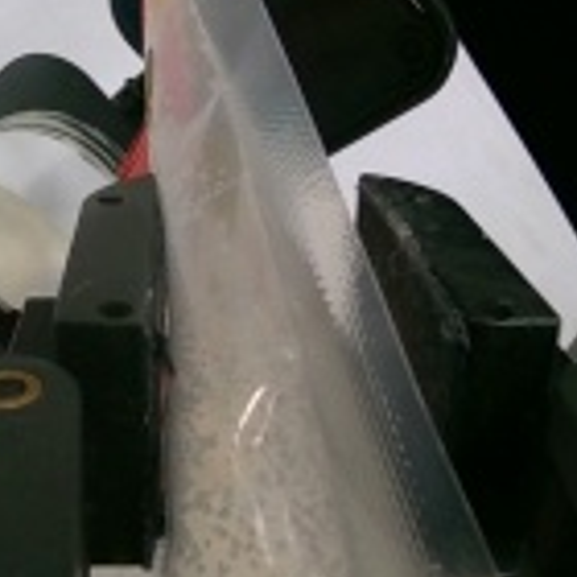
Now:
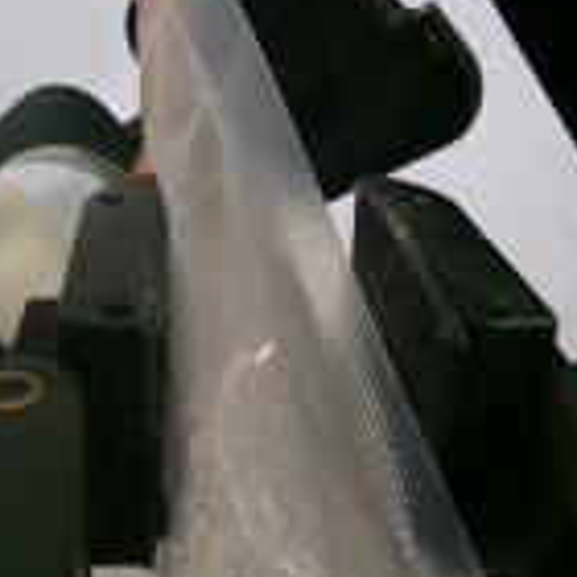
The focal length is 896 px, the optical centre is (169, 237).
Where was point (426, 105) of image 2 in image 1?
[404, 61]
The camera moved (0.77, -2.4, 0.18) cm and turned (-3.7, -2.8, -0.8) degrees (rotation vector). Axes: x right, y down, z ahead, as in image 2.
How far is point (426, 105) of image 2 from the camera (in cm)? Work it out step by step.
Same point in image 1: (404, 61)
Lens distortion: small
With the camera's turn undone = (404, 61) rotated by (3.7, 2.8, 0.8) degrees = (458, 1)
Parallax in y = 1 - 105 = -104 px
Pixels from centre = 1 - 237 = -236 px
Depth = (focal length * move down - pixels from centre * move ahead) / parallax = (896 * (-2.4) - (-236) * 0.18) / (-104) = (-2150.4 - (-42.48)) / (-104) = -2107.92 / (-104) = 20.3 cm
